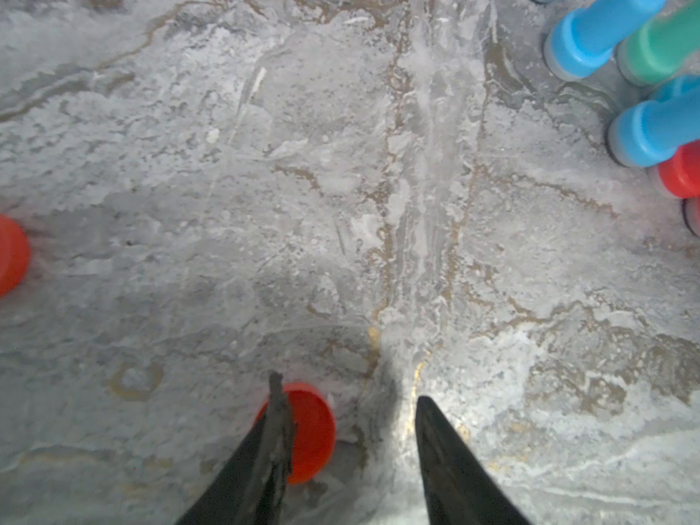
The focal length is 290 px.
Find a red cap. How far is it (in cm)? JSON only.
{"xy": [310, 431], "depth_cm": 9.4}
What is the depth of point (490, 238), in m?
0.12
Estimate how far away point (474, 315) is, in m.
0.11
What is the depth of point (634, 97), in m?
0.14
